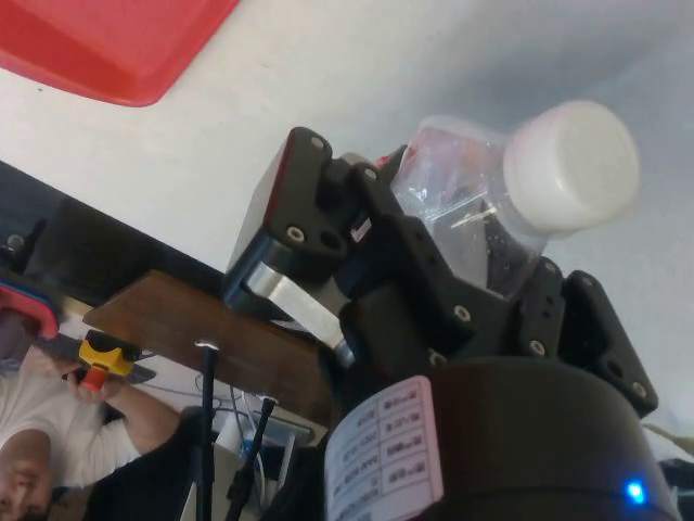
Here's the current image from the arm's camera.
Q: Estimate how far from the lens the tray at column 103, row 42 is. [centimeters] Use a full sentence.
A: The tray at column 103, row 42 lies at roughly 40.0 centimeters from the camera.
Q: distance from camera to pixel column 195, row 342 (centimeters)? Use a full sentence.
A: From the lens, pixel column 195, row 342 is about 106.9 centimeters away.
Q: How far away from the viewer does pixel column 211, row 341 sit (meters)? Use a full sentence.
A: From where the picture was taken, pixel column 211, row 341 is about 1.037 meters away.
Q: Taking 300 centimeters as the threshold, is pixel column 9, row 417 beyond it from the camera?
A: Nope.
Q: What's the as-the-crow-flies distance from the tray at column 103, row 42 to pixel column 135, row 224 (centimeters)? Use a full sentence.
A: The Euclidean distance from the tray at column 103, row 42 to pixel column 135, row 224 measures 25.6 centimeters.
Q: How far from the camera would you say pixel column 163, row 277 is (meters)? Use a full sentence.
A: The distance between the lens and pixel column 163, row 277 is 0.864 meters.
